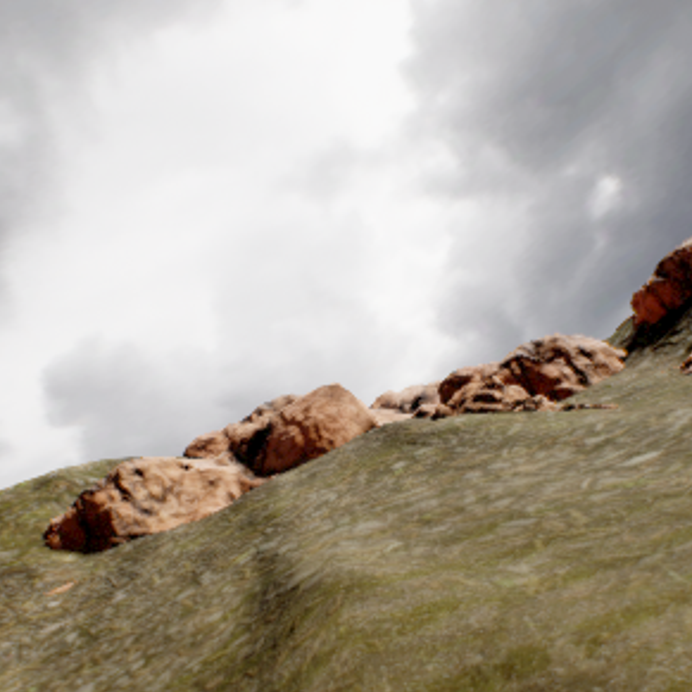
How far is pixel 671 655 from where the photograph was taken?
1128 centimetres

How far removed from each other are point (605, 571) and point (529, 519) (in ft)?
20.1

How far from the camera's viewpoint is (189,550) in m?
38.9

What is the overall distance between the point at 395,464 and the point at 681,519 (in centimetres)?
2017

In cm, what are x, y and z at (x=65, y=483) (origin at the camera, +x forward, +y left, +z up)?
(7137, 2638, -1344)

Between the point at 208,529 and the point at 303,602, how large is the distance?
2287 cm

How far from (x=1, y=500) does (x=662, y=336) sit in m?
59.7

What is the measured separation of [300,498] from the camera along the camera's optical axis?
38548 mm

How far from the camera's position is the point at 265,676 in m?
17.3

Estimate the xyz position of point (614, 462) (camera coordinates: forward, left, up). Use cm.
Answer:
(2633, -952, -426)

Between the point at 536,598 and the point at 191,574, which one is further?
the point at 191,574

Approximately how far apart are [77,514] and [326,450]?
62.3 feet

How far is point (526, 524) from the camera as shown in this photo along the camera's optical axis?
21767 millimetres

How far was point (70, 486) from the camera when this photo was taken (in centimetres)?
7095

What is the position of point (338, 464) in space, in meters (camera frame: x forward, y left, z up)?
(43.04, 0.38, -7.06)

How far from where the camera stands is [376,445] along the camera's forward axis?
4284cm

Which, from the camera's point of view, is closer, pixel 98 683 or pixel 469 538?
pixel 469 538

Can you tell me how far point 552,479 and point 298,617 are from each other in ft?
36.6

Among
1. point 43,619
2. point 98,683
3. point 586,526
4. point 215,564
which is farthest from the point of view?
point 43,619

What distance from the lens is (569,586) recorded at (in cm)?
1579

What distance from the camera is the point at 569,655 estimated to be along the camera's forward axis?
498 inches

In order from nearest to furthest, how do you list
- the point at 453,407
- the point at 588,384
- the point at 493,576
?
1. the point at 493,576
2. the point at 453,407
3. the point at 588,384
